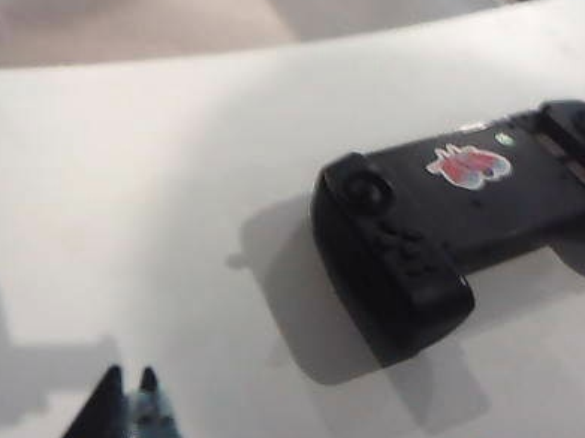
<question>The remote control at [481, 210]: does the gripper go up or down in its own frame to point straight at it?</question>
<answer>down</answer>
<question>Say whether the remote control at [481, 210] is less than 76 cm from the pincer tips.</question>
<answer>yep</answer>
